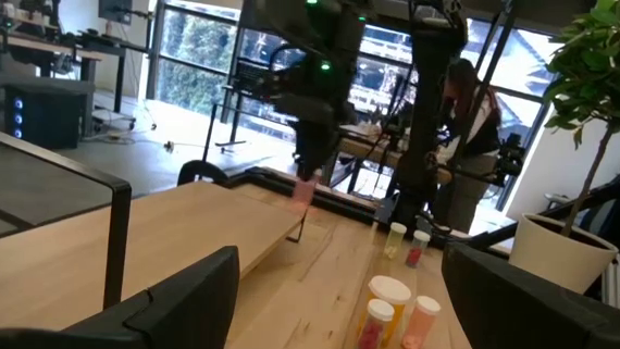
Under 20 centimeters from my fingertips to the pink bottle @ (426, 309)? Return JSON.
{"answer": false}
